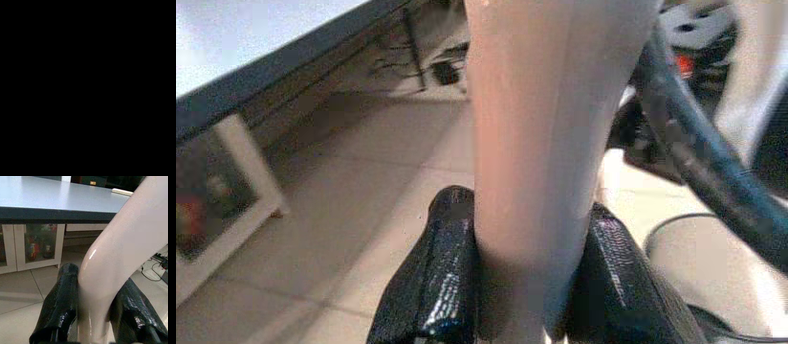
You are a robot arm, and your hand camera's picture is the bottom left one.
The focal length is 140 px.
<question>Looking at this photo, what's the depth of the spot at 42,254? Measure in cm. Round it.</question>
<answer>102 centimetres</answer>
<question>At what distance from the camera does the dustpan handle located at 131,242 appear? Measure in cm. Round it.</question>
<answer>6 centimetres</answer>
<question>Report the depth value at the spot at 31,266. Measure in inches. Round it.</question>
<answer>39 inches</answer>
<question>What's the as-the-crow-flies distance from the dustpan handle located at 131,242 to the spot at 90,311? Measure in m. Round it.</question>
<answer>0.04 metres</answer>
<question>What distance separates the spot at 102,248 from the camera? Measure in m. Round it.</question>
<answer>0.06 metres</answer>
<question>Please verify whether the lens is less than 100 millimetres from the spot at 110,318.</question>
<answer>Yes</answer>
